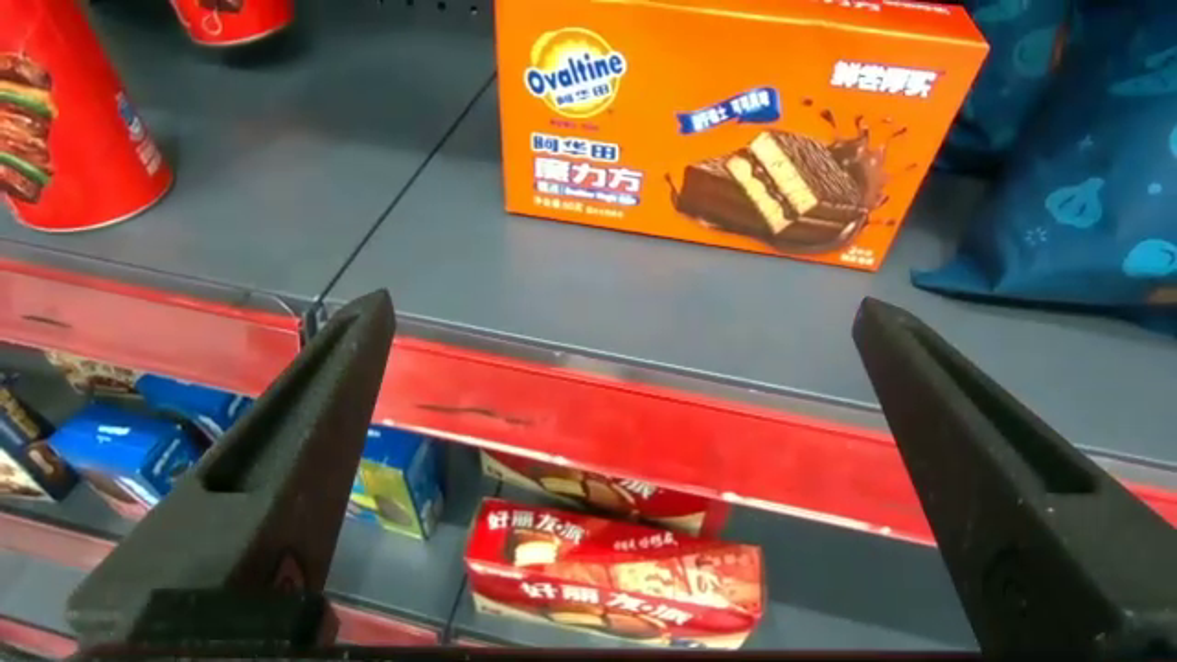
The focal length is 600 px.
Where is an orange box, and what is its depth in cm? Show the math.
Position in the image: (738, 127)
Edges: (501, 136), (944, 136)
Apparent span = 944 - 501 = 443 px
Real span ~ 17.9 cm
Distance = focal length * real span / apparent span = 600 * 17.9 / 443 = 24.2 cm
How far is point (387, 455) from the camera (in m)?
0.512
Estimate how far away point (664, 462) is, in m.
0.246
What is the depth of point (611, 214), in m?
0.284
